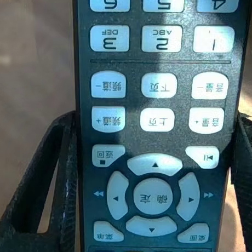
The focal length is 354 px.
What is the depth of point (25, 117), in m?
0.153
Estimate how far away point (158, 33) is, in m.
0.096
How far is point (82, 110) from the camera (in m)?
0.104
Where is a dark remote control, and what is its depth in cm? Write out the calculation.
Pixel: (159, 42)
Edges: (79, 129), (232, 129)
Size in pixels = 232 − 79 = 153 px
Real size ≈ 4.5 cm
Distance from the camera = focal length × real size ÷ size in pixels = 354 × 4.5 ÷ 153 = 10.4 cm
